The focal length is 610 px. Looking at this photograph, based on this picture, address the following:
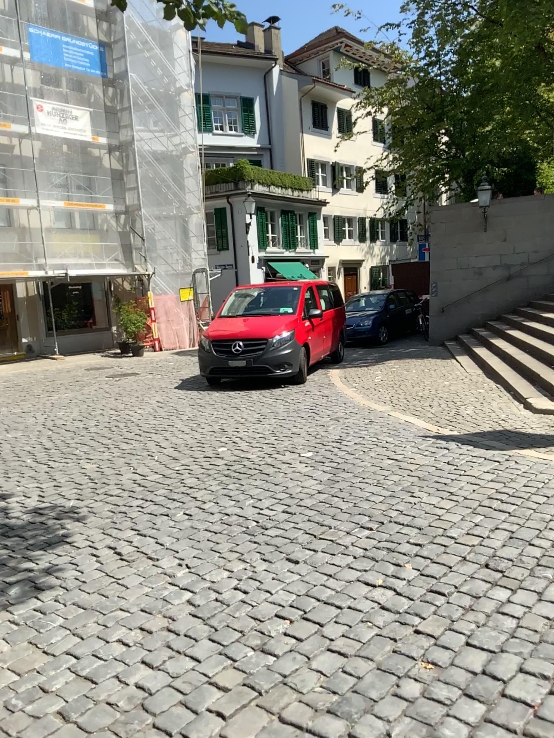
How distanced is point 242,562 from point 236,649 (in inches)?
34.7

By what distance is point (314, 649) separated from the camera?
2.60 metres

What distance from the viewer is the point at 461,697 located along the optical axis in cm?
222

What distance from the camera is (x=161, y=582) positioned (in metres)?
3.31

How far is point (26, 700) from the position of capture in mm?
2361

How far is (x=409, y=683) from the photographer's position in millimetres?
2326

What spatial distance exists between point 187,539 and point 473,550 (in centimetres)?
174

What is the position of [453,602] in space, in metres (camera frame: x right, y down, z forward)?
(0.85, 1.15, 2.95)

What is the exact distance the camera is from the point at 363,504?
4.26 metres

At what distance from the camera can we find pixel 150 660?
259cm

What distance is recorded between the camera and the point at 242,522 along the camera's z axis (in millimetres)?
4094

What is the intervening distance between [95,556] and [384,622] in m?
1.83

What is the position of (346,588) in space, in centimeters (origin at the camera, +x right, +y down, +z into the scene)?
(35, 115, 314)

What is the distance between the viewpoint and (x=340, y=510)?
4191mm

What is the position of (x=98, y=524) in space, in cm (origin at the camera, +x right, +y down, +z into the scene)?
(-122, 107, 411)
